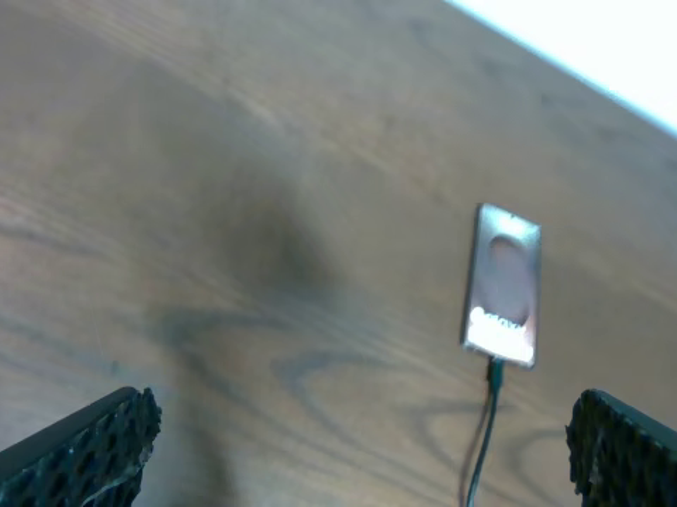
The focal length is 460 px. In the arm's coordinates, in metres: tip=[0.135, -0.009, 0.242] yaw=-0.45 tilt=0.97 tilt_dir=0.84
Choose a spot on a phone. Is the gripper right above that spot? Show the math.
Phone: at (504, 273)
Going straight down, the gripper lands at: (216, 459)
Error right in the image ≈ 0.256 m
Error up in the image ≈ 0.180 m
Image right, in the arm's axes = (cos(yaw), sin(yaw)) = (cos(-0.45), sin(-0.45)) = (0.900, -0.435)
Image up, in the arm's axes = (-sin(yaw), cos(yaw)) = (0.435, 0.900)
Move = error right × image right + error up × image up = 0.256 × (0.900, -0.435) + 0.180 × (0.435, 0.900) = (0.309, 0.051) m
Goal = tip + move = (0.135, -0.009) + (0.309, 0.051) = (0.444, 0.042) m
Distance to move = √(0.309² + 0.051²) = 0.313 m
Lined up (within 0.02 m)? 0.313 ≥ 0.02, so no
